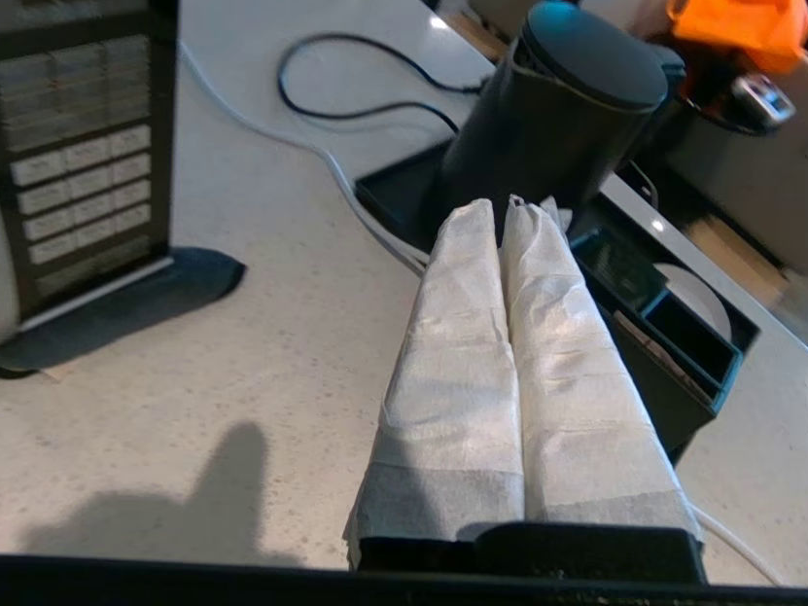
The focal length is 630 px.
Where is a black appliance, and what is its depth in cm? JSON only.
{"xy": [558, 111], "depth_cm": 43.2}
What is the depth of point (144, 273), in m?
0.42
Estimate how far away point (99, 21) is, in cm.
26.8
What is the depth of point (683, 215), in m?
1.97
